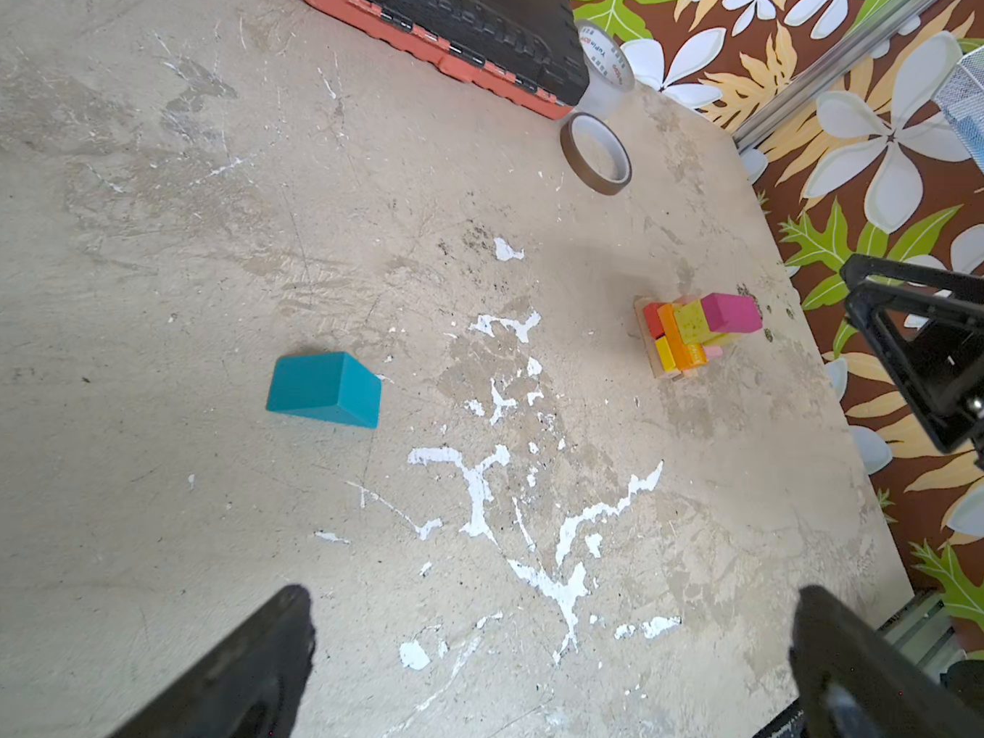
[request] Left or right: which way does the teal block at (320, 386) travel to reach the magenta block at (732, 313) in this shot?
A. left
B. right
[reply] B
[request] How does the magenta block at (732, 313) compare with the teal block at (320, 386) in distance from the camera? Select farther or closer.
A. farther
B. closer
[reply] A
